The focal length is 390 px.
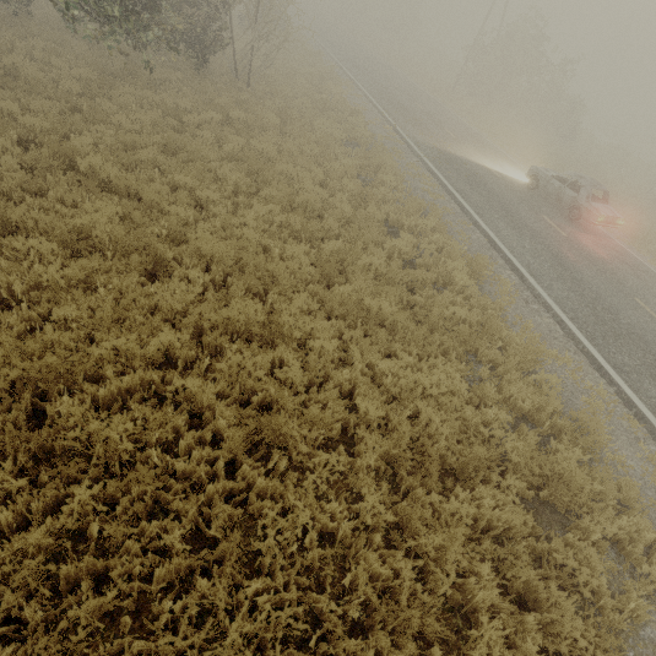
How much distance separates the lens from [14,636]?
3.37 m

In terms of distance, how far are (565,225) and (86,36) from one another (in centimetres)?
1659

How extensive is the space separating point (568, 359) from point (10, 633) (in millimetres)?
9256

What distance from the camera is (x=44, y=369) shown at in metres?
4.63

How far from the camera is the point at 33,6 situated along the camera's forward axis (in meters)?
16.6

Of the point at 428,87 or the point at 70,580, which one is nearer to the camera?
the point at 70,580

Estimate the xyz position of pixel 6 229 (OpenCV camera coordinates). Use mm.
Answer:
(-5362, -1647, 6898)

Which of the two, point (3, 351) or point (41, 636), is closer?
point (41, 636)

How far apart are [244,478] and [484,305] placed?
6296 mm

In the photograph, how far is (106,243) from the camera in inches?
265

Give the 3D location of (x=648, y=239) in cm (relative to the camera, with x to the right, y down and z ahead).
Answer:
(1408, -388, 1645)

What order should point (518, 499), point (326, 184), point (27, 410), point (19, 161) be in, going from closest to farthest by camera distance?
1. point (27, 410)
2. point (518, 499)
3. point (19, 161)
4. point (326, 184)

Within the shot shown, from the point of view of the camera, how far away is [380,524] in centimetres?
462

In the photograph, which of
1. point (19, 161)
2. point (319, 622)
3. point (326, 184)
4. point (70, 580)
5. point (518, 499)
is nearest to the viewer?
point (70, 580)

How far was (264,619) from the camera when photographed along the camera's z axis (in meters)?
3.72

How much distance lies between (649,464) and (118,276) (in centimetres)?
955

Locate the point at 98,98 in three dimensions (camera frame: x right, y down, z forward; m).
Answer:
(-5.92, -5.96, 10.54)

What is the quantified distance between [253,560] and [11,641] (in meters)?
2.01

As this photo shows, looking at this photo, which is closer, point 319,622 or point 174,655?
point 174,655

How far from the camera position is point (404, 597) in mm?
3895

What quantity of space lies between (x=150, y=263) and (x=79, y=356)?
230 centimetres

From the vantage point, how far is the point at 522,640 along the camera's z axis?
13.5 feet
